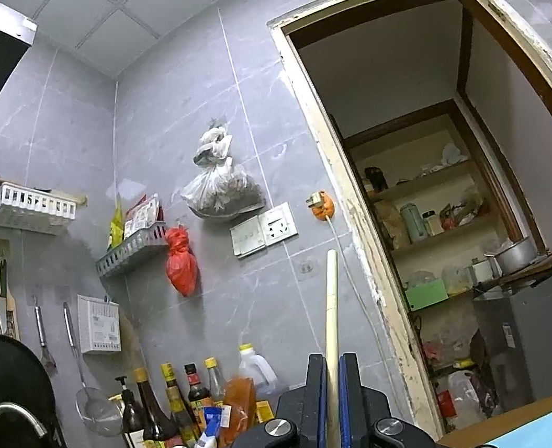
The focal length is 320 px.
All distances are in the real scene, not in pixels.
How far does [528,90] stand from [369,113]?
3.771 feet

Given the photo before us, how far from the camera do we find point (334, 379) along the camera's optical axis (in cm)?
10.5

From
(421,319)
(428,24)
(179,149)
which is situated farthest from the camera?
(421,319)

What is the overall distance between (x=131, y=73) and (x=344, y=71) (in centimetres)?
109.6

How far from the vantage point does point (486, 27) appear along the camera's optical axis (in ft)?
2.62

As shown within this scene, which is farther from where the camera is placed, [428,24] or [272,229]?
[428,24]

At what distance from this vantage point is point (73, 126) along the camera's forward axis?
1.01m

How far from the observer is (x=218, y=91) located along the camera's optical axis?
3.257 feet

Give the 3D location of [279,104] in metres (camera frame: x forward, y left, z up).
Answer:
(0.881, 0.000, 0.343)

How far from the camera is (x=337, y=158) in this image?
0.78 meters

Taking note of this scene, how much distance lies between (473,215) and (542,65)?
1.31 metres

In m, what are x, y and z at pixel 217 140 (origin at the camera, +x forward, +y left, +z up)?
(0.863, 0.163, 0.233)

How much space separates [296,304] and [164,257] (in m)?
0.45

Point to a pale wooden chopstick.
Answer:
(332, 306)

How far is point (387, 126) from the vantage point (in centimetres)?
201.7

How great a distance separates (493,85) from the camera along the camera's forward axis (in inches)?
49.46

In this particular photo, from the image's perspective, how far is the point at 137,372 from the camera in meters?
0.66

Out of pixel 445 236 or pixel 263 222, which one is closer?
pixel 263 222
